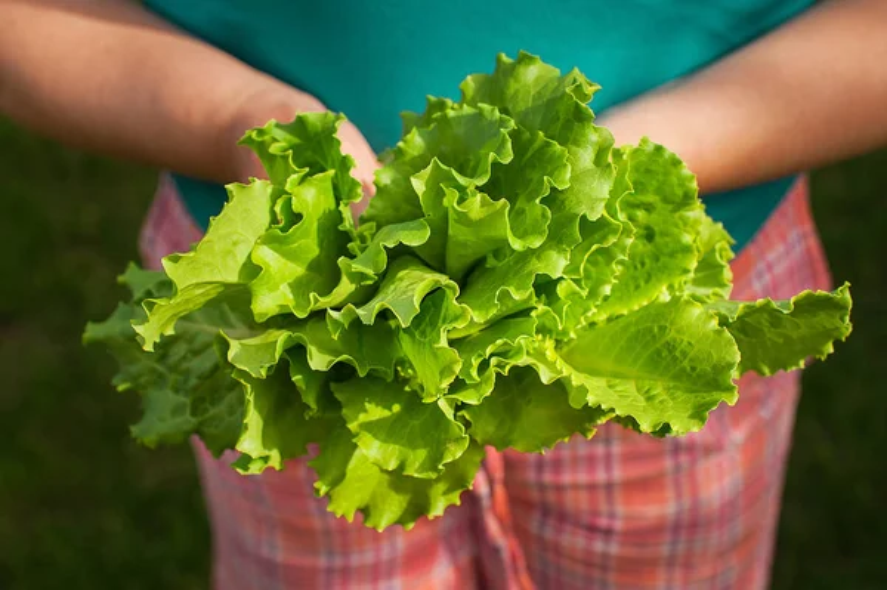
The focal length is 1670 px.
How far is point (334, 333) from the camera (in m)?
0.72
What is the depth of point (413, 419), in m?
0.75
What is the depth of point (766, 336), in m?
0.78
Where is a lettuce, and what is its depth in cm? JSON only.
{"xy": [451, 302], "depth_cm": 71.6}
